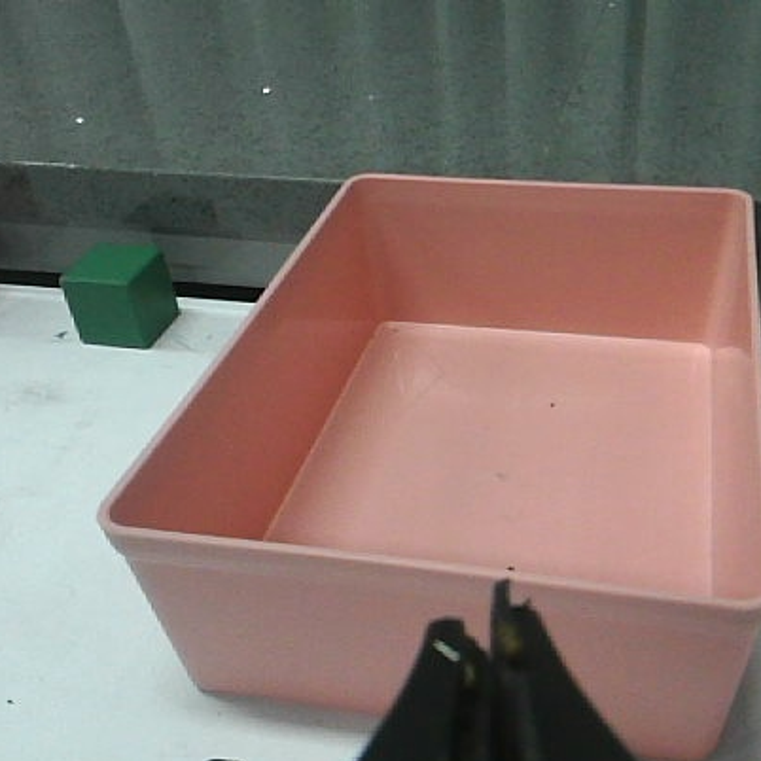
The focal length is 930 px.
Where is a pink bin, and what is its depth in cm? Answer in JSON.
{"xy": [489, 379], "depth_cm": 57.0}
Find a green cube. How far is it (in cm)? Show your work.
Location: (120, 292)
Opposite edges: (104, 244), (138, 347)
Apparent span = √((138 - 104)² + (347 - 244)²) = 108 px
Physical span ≈ 7.3 cm
Depth = focal length × physical span / apparent span = 930 × 7.3 / 108 = 62.9 cm
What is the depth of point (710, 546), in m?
0.452
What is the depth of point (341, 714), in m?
0.389
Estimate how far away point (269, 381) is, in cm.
46.5
